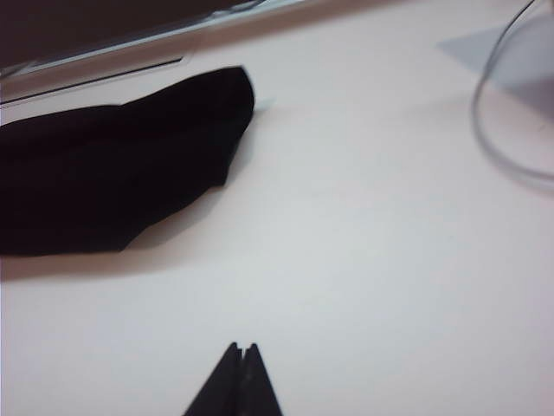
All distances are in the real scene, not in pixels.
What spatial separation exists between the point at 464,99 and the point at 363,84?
10.3cm

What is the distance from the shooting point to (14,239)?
334 mm

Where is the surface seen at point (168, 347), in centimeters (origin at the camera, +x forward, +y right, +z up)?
(22.6, -6.5, -8.1)

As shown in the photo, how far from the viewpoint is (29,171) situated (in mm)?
398

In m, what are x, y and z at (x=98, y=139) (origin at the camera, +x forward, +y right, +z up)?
(0.403, -0.187, 0.069)

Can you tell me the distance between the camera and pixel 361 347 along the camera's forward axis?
20.0 centimetres

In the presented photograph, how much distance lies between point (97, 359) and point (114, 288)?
0.053 m

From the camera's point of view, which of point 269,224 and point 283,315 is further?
point 269,224

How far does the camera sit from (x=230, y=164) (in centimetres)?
35.2

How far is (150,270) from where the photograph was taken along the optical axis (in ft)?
0.910

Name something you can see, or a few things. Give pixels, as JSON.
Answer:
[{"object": "T-shirt", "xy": [112, 165]}]

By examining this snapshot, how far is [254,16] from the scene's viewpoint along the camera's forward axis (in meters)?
0.652

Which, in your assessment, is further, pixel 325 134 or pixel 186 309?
pixel 325 134

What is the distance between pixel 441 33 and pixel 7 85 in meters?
0.737

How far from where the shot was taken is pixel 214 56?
0.571 meters

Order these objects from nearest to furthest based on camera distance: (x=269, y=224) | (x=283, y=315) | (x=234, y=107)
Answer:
(x=283, y=315)
(x=269, y=224)
(x=234, y=107)

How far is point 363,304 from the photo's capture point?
21.8 centimetres

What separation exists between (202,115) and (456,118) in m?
0.229
